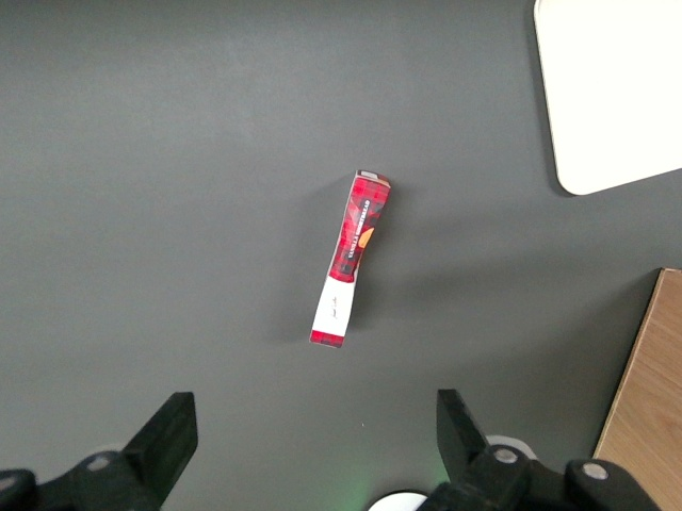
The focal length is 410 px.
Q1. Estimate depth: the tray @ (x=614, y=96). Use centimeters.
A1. 51.7 centimeters

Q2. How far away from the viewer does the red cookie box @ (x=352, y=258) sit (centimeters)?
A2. 47.8 centimeters

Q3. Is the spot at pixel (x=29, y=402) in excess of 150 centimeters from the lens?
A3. nope

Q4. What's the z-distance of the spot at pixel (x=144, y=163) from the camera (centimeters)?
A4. 54.9 centimeters

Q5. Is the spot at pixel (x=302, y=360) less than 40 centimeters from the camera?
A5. nope

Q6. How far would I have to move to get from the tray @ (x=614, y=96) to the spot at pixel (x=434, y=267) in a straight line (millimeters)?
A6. 312 millimeters

